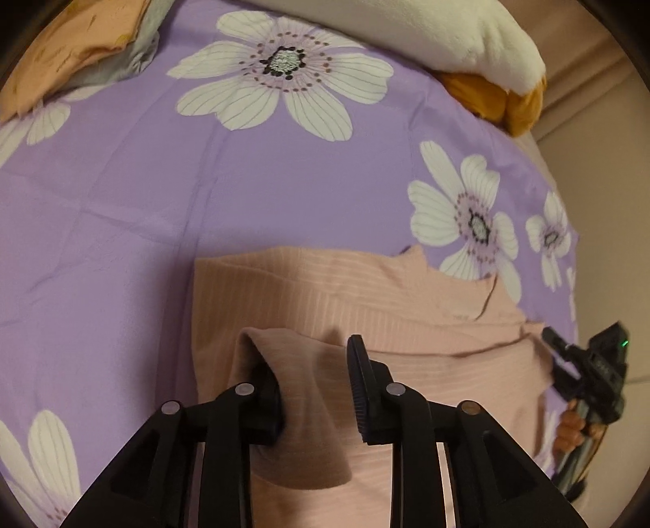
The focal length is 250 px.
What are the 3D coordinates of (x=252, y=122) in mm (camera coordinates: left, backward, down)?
(60, -175, -132)

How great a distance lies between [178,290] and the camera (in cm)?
12.4

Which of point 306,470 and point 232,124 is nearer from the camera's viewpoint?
point 306,470

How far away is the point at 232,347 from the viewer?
0.120 meters

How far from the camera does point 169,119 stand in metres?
0.146

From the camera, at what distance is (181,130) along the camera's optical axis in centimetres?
14.8

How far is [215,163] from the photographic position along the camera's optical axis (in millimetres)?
153

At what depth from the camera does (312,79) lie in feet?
0.690

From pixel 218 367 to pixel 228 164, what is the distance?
135 mm

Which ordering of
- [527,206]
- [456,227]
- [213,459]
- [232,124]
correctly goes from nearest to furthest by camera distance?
[213,459] < [232,124] < [456,227] < [527,206]

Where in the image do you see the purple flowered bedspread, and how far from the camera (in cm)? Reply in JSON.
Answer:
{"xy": [121, 227], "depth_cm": 11.7}

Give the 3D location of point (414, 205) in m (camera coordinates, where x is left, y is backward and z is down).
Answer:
(-0.085, -0.220, -0.070)

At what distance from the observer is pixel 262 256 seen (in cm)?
14.6

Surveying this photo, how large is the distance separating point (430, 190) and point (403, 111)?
0.109 meters

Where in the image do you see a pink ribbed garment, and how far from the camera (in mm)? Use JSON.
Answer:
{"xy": [365, 308], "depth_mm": 165}

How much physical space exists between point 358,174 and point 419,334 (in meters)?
0.142

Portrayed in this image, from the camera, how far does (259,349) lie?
98 mm

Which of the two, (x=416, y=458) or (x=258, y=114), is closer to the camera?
(x=416, y=458)

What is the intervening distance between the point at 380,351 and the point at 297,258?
0.274 ft
